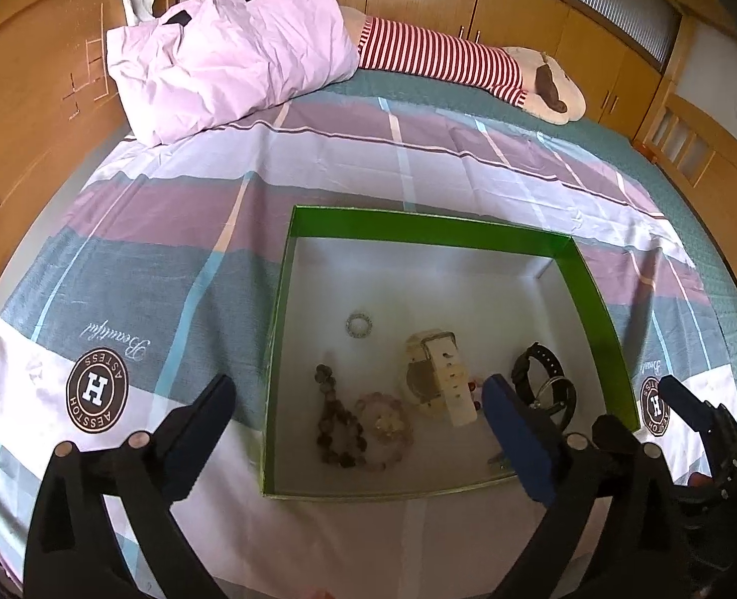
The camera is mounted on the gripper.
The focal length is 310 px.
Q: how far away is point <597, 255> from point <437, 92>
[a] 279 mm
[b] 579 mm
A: [b] 579 mm
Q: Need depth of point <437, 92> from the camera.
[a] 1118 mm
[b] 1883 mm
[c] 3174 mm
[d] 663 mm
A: [d] 663 mm
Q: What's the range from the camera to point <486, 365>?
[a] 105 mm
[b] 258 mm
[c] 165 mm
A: [b] 258 mm
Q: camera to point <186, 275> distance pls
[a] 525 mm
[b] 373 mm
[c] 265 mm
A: [c] 265 mm
